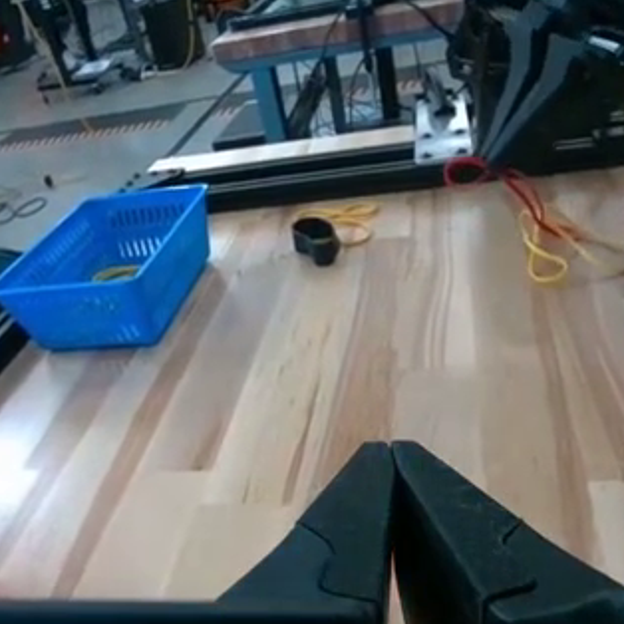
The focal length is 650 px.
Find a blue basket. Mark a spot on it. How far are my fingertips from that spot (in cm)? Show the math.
Where the fingertips would meet: pixel (395, 473), depth: about 11.0 cm
Blue basket: pixel (140, 229), depth: about 53.1 cm
Forward = object depth - fingertip depth = 53.1 - 11.0 = 42.1 cm
Right of the fingertips: about -17.2 cm
Down from the fingertips: about -12.8 cm
Total distance = sqrt(forward^2 + right^2 + down^2) = sqrt(42.1^2 + (-17.2)^2 + (-12.8)^2) = 47.2 cm
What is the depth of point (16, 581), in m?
0.291
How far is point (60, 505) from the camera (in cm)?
32.6
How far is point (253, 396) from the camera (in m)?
0.370
